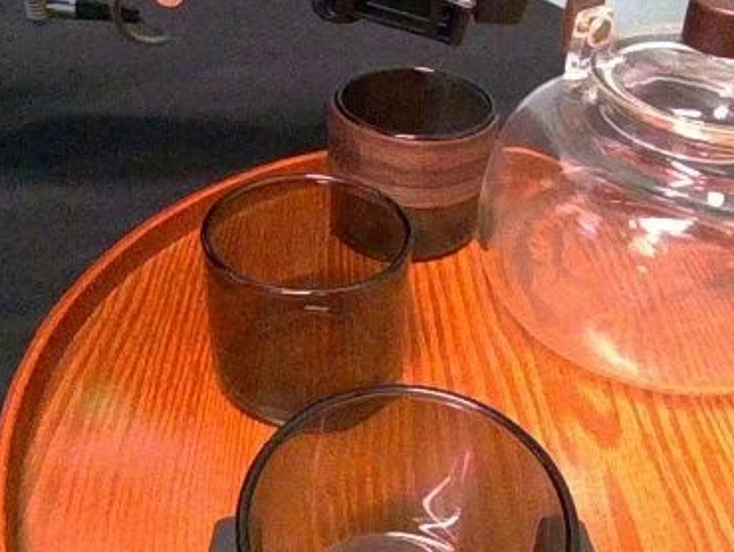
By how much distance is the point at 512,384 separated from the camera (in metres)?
0.280

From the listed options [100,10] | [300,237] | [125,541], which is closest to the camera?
[125,541]

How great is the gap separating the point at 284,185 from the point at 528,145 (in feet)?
0.293

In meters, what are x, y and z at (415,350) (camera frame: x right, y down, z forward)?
(0.018, 0.028, 0.293)

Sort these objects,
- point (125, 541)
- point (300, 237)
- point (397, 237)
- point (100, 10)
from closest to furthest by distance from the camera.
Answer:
point (125, 541) → point (397, 237) → point (300, 237) → point (100, 10)

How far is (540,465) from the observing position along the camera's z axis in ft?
0.567

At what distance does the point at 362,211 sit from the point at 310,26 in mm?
322

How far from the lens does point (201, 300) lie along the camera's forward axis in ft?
1.014

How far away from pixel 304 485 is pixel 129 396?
0.108 metres

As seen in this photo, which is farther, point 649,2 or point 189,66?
point 649,2

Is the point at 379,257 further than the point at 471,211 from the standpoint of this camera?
No

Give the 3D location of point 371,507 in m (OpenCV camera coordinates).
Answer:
(0.001, 0.058, 0.194)

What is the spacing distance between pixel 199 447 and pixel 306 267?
79 millimetres

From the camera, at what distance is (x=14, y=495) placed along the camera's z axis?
0.229 m

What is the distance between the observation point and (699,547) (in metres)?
0.228

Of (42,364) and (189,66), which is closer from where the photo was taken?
(42,364)

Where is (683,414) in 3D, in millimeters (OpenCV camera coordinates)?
(111, 48, 271)

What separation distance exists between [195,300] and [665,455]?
0.182 m

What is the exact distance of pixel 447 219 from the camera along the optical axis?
0.325m

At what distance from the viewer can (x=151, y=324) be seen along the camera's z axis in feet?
0.975

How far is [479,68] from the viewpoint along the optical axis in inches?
20.18

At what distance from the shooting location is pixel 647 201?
9.99 inches

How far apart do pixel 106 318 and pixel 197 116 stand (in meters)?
0.179
